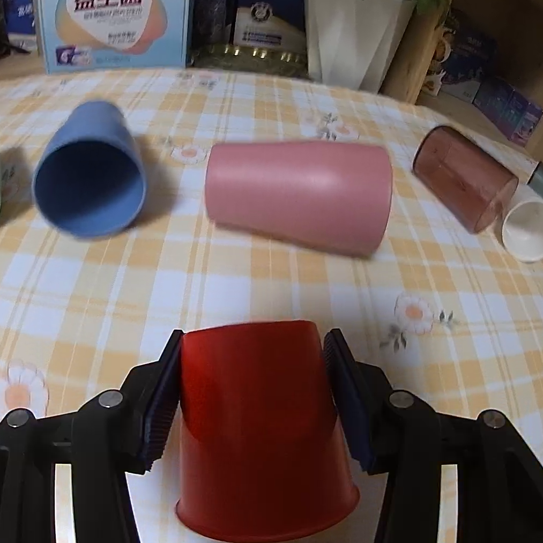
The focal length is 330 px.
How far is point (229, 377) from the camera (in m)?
0.09
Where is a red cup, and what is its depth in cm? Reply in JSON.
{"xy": [264, 467], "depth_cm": 7.7}
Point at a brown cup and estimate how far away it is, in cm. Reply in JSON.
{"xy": [455, 169], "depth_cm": 24.9}
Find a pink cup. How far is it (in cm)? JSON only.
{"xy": [324, 195], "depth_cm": 17.5}
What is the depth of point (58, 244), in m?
0.19
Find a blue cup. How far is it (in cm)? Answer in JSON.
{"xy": [89, 186], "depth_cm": 21.5}
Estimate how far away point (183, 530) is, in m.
0.10
